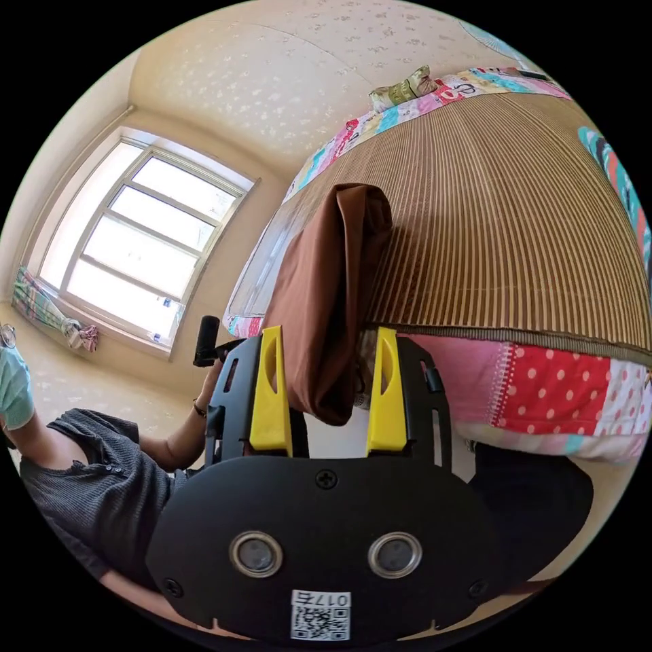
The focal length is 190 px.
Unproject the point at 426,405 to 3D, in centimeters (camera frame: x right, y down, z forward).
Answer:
(4.3, 3.1, 7.0)

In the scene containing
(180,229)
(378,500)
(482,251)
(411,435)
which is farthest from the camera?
(180,229)

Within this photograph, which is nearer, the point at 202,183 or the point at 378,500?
the point at 378,500

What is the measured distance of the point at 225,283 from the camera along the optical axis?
1359mm

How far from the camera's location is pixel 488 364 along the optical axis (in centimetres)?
11.3

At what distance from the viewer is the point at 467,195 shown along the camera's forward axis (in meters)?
0.160

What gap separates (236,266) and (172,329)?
72.5 centimetres

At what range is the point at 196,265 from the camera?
1334mm

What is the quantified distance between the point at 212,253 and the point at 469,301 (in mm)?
1639

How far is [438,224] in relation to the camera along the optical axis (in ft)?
0.600

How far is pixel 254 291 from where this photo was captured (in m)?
0.708

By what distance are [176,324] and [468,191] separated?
1.730 m

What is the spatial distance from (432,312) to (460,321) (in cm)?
3.0

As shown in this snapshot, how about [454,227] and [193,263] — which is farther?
[193,263]

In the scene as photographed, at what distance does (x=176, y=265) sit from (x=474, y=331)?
1.851 m

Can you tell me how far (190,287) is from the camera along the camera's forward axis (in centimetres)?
125.1

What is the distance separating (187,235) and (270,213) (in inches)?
30.36

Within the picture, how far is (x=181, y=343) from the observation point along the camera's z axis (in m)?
1.216

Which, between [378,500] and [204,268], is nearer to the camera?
[378,500]

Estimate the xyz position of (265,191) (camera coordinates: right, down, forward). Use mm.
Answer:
(-535, -1274, 1413)

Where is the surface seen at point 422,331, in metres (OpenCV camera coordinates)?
(0.093, -0.001, 0.166)

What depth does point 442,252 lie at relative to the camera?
171 millimetres

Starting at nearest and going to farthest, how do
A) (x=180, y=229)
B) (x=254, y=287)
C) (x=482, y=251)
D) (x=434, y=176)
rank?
1. (x=482, y=251)
2. (x=434, y=176)
3. (x=254, y=287)
4. (x=180, y=229)
